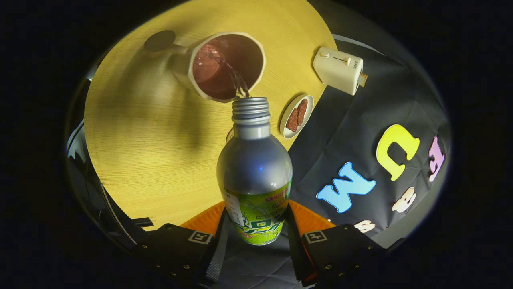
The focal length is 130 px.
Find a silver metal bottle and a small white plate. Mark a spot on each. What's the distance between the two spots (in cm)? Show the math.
Silver metal bottle: pixel (253, 161), depth ≈ 8.5 cm
Small white plate: pixel (287, 133), depth ≈ 51.8 cm
Offset in the image plane ≈ 14.3 cm
Depth offset = 51.8 - 8.5 = 43.3 cm
Distance = √(offset in the image plane² + depth offset²) = √(14.3² + 43.3²) = 45.6 cm
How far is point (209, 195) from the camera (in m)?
0.424
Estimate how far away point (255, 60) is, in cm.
12.9
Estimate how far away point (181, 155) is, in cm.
25.5
